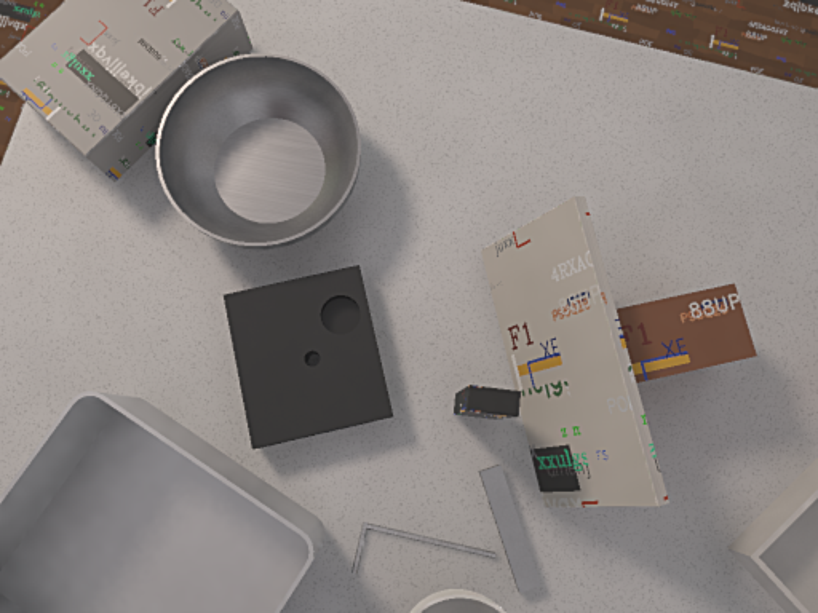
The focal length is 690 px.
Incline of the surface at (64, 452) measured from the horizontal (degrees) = 90
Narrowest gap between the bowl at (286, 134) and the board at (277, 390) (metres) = 0.02
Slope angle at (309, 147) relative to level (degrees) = 1
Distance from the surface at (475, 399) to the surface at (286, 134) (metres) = 0.22
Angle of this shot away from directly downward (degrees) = 10
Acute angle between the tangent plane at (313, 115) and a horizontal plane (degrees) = 37
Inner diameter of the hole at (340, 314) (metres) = 0.02
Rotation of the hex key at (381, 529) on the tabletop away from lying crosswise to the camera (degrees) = 13
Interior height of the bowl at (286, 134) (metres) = 0.04
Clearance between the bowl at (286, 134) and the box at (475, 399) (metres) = 0.12
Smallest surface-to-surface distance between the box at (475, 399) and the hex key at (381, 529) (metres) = 0.07
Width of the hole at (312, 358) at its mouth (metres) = 0.01
